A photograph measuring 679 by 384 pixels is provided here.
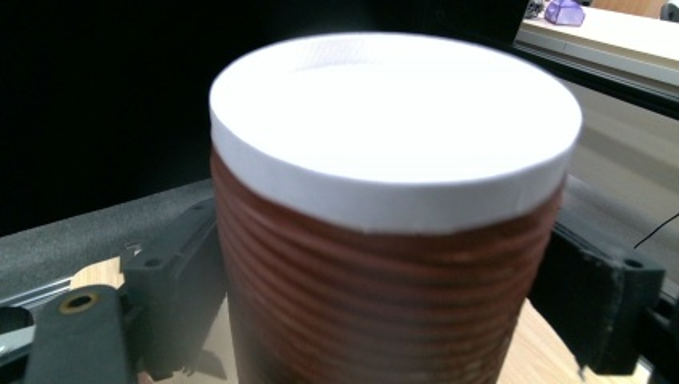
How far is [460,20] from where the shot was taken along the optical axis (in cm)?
107.2

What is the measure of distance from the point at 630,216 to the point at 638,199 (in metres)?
0.074

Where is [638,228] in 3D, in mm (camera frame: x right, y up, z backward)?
(1074, -131, -1239)

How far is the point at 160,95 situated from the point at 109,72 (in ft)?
0.496

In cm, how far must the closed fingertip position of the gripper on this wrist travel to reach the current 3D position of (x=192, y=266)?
5.8

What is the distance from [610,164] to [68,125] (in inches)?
72.64

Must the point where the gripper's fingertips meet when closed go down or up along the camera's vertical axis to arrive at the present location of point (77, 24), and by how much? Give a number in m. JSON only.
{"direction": "up", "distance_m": 0.461}

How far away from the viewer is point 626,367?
70 millimetres

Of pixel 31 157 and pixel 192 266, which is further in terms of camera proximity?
pixel 31 157

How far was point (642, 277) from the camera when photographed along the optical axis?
6.4cm

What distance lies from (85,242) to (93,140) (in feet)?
1.826

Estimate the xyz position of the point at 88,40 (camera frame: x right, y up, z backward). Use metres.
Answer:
(-0.706, 0.426, -0.974)

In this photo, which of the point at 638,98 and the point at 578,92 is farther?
the point at 578,92

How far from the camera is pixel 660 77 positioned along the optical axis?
103.7cm

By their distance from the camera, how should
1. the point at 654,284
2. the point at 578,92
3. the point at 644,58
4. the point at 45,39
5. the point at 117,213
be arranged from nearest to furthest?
the point at 654,284
the point at 45,39
the point at 644,58
the point at 578,92
the point at 117,213

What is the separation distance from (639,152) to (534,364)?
3.788ft

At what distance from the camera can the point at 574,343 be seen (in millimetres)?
75

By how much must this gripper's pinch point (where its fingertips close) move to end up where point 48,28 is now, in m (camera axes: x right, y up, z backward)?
(-0.779, 0.441, -0.807)

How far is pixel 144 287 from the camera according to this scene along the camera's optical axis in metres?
0.064

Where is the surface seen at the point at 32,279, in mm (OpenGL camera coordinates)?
(-1149, -330, -1297)

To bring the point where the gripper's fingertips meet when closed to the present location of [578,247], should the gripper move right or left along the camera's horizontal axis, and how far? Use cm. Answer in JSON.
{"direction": "right", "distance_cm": 4.1}

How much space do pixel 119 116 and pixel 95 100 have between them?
0.078 meters

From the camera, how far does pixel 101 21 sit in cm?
96.1

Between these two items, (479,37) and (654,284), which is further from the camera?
(479,37)

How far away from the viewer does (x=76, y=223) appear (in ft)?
4.972

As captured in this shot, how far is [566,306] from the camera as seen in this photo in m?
0.076

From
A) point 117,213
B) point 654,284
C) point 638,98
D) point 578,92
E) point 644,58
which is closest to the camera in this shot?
point 654,284
